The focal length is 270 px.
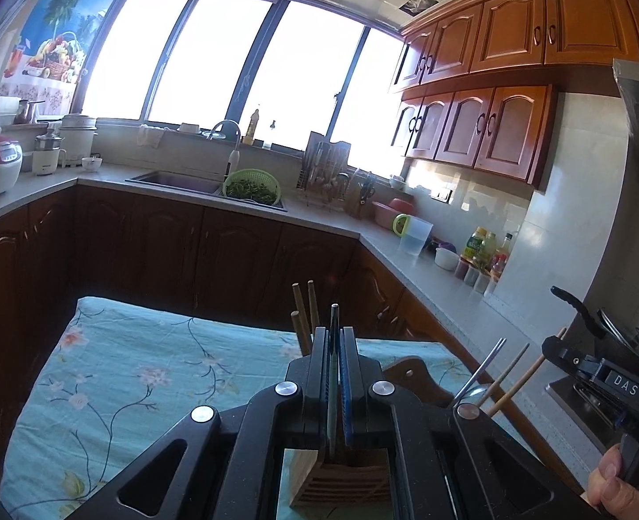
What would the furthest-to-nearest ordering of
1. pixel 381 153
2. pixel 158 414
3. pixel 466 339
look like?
pixel 381 153 > pixel 466 339 > pixel 158 414

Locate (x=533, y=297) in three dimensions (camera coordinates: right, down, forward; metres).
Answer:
(0.700, 0.120, 0.709)

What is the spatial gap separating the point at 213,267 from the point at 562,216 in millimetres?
1375

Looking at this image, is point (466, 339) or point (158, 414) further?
point (466, 339)

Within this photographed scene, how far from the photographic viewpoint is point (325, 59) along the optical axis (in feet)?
5.272

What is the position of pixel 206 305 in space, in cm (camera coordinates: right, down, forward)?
(-53.3, 21.2, 122.0)

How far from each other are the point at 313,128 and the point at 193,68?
3.179 feet

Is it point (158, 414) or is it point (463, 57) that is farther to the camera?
point (463, 57)

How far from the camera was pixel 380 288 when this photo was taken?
3.327 feet

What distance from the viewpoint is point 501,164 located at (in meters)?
0.899

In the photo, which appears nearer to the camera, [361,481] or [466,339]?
[361,481]

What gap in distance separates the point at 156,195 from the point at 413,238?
3.866 ft

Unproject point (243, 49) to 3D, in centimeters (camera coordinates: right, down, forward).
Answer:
(-53.0, -141.2, 142.2)

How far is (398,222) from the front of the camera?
130.2 centimetres

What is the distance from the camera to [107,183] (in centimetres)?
90.4

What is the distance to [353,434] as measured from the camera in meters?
0.063

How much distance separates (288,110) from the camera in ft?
5.548

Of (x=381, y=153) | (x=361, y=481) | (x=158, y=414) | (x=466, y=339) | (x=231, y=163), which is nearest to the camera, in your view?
(x=361, y=481)

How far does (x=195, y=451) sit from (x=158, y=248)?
1213mm

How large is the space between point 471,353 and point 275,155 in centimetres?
147.2

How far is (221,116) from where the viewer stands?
157.5 centimetres

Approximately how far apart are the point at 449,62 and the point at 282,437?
5.420 ft

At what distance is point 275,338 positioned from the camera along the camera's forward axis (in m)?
0.481
